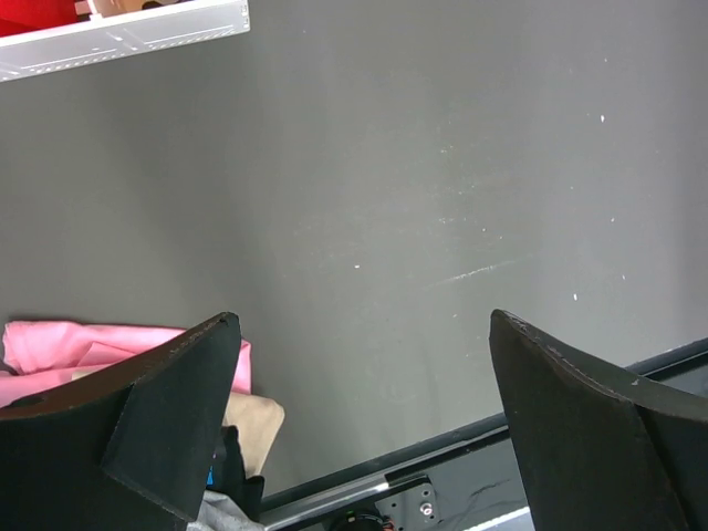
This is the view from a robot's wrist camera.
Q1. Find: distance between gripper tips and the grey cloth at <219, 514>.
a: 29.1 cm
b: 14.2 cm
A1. a

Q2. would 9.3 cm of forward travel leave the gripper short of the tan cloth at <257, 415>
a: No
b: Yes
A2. a

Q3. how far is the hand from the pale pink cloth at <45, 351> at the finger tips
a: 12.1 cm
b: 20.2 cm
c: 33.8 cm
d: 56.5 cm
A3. c

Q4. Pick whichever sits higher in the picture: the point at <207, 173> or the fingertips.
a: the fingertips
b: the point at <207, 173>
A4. b

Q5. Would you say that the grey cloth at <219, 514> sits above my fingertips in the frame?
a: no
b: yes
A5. a

